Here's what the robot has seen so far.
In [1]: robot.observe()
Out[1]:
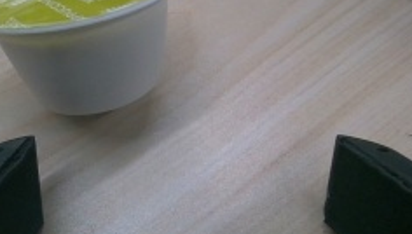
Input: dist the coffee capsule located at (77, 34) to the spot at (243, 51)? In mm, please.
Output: 72 millimetres
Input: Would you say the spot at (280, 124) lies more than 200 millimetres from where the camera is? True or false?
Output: false
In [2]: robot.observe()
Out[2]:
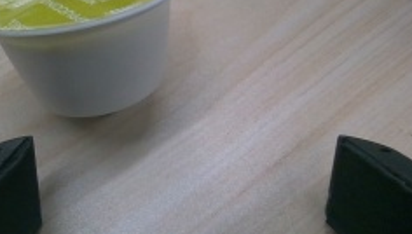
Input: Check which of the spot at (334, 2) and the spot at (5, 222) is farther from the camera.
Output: the spot at (334, 2)
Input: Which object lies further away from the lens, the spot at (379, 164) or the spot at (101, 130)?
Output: the spot at (101, 130)
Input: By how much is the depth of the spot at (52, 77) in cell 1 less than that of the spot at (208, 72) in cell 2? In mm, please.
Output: 42 millimetres
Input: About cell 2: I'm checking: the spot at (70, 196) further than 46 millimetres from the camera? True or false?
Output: true
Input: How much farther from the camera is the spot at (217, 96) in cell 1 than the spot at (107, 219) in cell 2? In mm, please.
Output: 27 millimetres
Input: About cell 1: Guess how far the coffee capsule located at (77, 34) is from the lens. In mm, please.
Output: 81 millimetres
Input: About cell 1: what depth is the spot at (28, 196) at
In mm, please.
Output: 79 millimetres
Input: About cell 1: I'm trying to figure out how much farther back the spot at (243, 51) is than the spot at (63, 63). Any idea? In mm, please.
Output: 54 millimetres
